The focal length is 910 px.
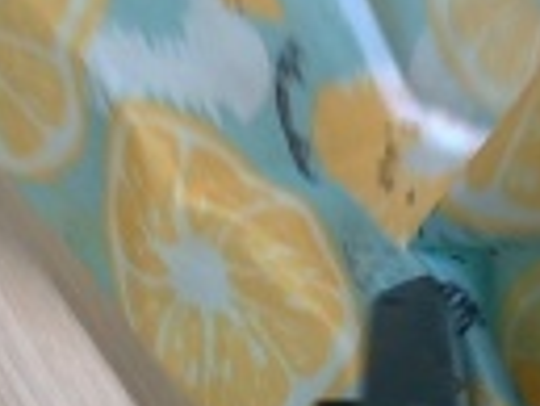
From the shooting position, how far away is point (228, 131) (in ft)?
0.477

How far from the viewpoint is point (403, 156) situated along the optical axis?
15.8cm

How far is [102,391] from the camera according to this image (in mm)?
167

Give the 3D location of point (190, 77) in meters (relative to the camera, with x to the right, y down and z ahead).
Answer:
(-0.012, -0.020, 0.152)

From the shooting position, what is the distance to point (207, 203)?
0.414 ft

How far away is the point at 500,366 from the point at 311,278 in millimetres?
28

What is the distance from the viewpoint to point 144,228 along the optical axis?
137mm

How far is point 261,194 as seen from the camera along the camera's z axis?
5.21 inches

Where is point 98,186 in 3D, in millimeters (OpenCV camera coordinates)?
(-25, -2, 147)

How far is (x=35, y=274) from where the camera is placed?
182mm

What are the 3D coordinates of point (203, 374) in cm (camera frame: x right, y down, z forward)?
(-0.9, 2.5, 13.3)

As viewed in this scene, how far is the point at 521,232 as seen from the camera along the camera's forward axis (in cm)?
9.5

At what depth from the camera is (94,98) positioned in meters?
0.141
